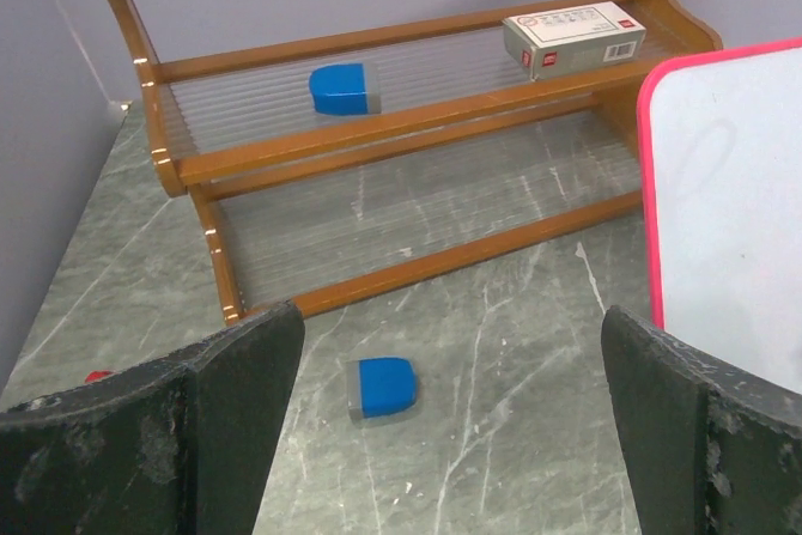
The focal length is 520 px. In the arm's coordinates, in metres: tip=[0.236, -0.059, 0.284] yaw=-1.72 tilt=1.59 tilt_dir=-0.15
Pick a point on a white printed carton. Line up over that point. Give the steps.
White printed carton: pixel (573, 38)
Going straight down, the gripper lands at: (425, 531)
Gap right in the picture ≈ 0.097 m
Gap up in the picture ≈ 0.335 m
Picture right, in the arm's axes = (cos(yaw), sin(yaw)) = (cos(-1.72), sin(-1.72)) = (-0.149, -0.989)
Picture up, in the arm's axes = (-sin(yaw), cos(yaw)) = (0.989, -0.149)
Move = gap right × picture right + gap up × picture up = 0.097 × (-0.149, -0.989) + 0.335 × (0.989, -0.149) = (0.317, -0.146) m
Target = tip + move = (0.236, -0.059) + (0.317, -0.146) = (0.553, -0.205) m
Distance to move = √(0.317² + (-0.146)²) = 0.349 m
Lined up before the move (within 0.02 m)? 0.349 ≥ 0.02, so no
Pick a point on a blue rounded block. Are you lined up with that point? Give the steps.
Blue rounded block: pixel (384, 385)
Going straight down, the gripper lands at: (425, 531)
Gap right in the picture ≈ -0.039 m
Gap up in the picture ≈ 0.097 m
Picture right, in the arm's axes = (cos(yaw), sin(yaw)) = (cos(-1.72), sin(-1.72)) = (-0.149, -0.989)
Picture up, in the arm's axes = (-sin(yaw), cos(yaw)) = (0.989, -0.149)
Move = gap right × picture right + gap up × picture up = -0.039 × (-0.149, -0.989) + 0.097 × (0.989, -0.149) = (0.102, 0.024) m
Target = tip + move = (0.236, -0.059) + (0.102, 0.024) = (0.338, -0.035) m
Distance to move = √(0.102² + 0.024²) = 0.105 m
Lined up (within 0.02 m)? 0.105 ≥ 0.02, so no
